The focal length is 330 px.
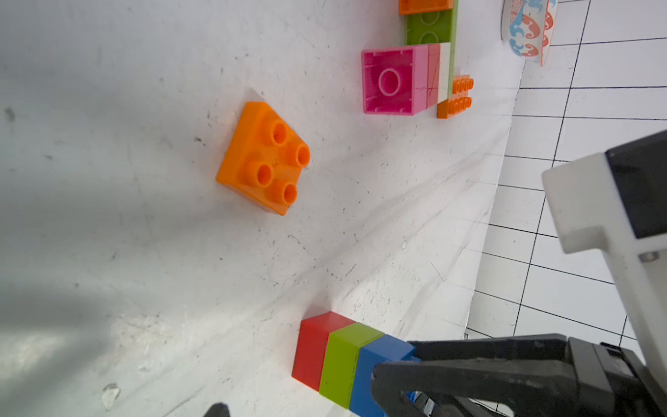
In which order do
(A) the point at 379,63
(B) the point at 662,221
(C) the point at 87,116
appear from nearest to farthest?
(C) the point at 87,116 < (B) the point at 662,221 < (A) the point at 379,63

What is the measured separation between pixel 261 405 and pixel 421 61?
0.181 m

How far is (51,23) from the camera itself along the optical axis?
7.7 centimetres

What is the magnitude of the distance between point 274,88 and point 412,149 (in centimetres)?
15.5

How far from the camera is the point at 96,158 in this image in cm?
8.7

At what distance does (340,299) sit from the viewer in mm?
206

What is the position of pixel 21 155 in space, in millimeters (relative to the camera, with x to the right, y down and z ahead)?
(-68, -11, 75)

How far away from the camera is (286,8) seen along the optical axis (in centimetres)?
13.2

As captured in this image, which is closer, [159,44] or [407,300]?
[159,44]

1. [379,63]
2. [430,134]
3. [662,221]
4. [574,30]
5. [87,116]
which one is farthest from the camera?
[574,30]

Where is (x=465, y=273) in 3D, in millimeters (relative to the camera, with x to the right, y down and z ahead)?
(225, 105, 553)

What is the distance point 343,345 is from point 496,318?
646 mm

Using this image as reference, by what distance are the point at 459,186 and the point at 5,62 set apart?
1.329ft

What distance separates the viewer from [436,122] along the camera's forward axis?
0.295 meters

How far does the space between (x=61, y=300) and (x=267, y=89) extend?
0.297 ft

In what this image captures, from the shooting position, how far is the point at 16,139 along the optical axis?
0.074m

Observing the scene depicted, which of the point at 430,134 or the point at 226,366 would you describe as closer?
the point at 226,366

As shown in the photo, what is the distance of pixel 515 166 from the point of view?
0.706m

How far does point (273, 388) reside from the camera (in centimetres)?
16.5

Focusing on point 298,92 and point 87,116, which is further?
point 298,92

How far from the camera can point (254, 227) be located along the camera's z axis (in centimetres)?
13.6

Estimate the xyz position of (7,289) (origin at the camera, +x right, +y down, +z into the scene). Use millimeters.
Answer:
(-74, 17, 76)

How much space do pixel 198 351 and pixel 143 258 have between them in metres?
0.043
